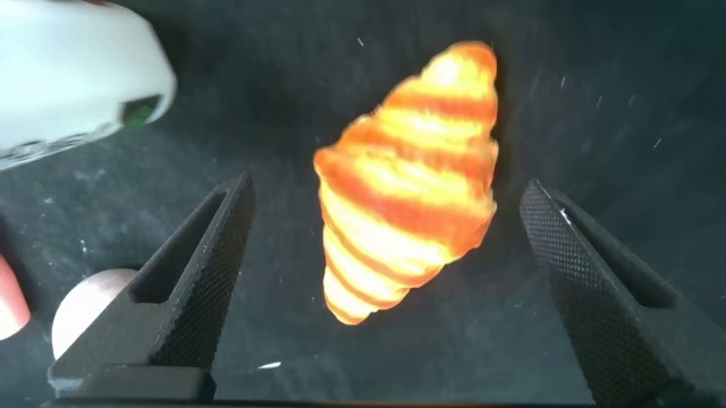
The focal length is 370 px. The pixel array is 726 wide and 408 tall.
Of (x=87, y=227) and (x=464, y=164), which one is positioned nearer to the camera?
(x=464, y=164)

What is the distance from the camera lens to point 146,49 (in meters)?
0.166

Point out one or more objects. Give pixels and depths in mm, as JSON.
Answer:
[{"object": "milk bottle", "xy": [67, 84], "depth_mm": 128}, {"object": "croissant", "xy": [413, 176], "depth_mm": 144}]

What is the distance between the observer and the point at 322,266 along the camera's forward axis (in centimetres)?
21.9

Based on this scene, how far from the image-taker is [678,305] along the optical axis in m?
0.077

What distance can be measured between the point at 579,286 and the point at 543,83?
100 millimetres

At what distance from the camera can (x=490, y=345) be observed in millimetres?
224

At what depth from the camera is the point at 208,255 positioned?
0.092 m

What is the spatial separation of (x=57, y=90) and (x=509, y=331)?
0.242 metres

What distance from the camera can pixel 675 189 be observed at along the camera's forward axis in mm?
169

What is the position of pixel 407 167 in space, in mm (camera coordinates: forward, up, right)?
(144, 16, 19)

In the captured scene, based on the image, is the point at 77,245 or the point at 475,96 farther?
the point at 77,245

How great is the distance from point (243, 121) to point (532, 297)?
18.3cm

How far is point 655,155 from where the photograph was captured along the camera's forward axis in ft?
0.538

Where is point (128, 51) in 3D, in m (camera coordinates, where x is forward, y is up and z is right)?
(0.156, 0.067, -0.099)

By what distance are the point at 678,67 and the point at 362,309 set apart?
0.573 ft

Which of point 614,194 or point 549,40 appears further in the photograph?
point 614,194

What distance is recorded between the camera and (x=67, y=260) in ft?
0.817
